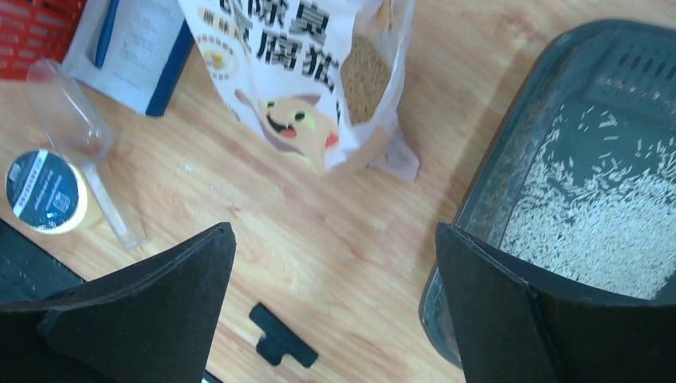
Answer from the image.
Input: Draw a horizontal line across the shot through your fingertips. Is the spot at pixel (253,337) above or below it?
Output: below
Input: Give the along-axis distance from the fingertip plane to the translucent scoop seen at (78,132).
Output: 228 millimetres
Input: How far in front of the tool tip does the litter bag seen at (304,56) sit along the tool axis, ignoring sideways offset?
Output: 126 millimetres
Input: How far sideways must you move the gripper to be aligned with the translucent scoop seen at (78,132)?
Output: 299 millimetres to the left
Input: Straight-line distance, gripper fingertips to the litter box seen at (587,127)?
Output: 355 millimetres
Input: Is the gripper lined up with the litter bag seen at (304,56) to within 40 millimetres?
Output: yes
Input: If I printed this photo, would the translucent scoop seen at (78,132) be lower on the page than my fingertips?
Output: no
